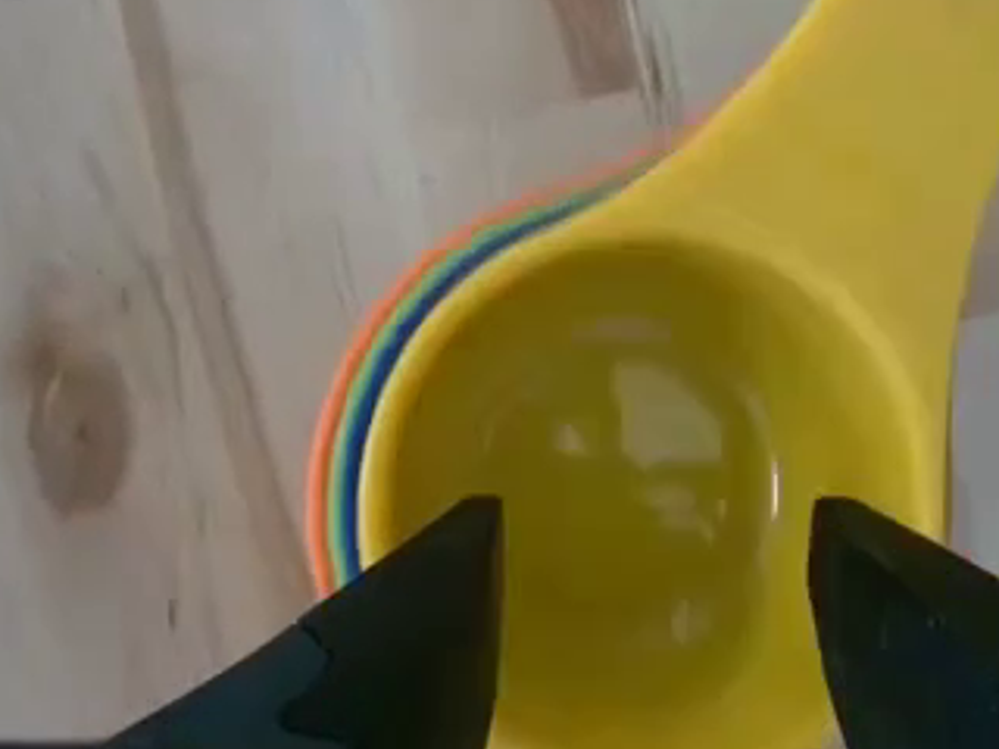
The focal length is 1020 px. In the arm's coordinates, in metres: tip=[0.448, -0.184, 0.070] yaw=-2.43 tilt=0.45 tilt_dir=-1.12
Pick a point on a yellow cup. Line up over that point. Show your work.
Yellow cup: pixel (679, 372)
Going straight down, the gripper lands at: (629, 529)
Error right in the image ≈ 0.007 m
Error up in the image ≈ 0.022 m
Image right, in the arm's axes = (cos(yaw), sin(yaw)) = (cos(-2.43), sin(-2.43)) = (-0.757, -0.653)
Image up, in the arm's axes = (-sin(yaw), cos(yaw)) = (0.653, -0.757)
Move = error right · image right + error up · image up = 0.007 · (-0.757, -0.653) + 0.022 · (0.653, -0.757) = (0.009, -0.021) m
Target = tip + move = (0.448, -0.184) + (0.009, -0.021) = (0.457, -0.205) m
Length of the move = √(0.009² + (-0.021)²) = 0.023 m
Lined up already (within 0.02 m)? 0.023 ≥ 0.02, so no
